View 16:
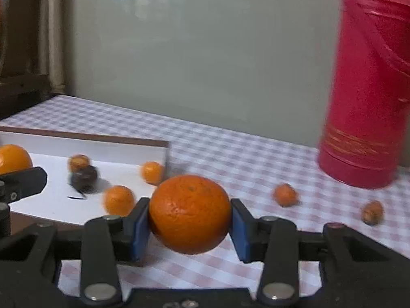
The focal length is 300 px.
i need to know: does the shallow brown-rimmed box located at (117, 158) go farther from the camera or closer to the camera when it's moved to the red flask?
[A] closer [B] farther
A
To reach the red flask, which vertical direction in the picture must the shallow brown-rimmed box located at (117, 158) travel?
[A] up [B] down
A
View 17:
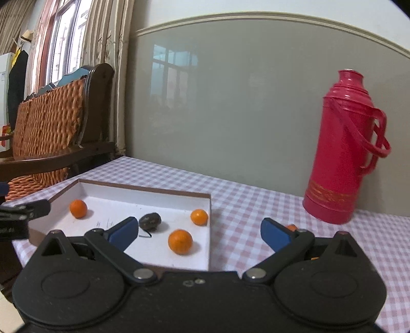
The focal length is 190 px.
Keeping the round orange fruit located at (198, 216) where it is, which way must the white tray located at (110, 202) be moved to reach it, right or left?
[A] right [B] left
A
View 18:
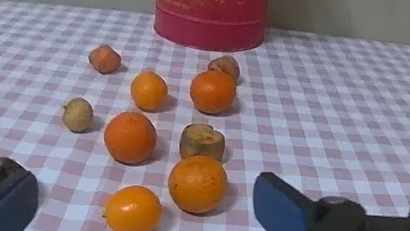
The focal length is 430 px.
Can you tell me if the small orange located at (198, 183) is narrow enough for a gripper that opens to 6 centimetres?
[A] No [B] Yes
B
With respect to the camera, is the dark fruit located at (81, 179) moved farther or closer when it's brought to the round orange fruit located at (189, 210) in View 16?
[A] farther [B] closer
B
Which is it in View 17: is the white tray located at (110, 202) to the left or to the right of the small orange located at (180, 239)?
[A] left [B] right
A
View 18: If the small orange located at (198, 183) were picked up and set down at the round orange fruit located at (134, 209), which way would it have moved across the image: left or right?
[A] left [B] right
A
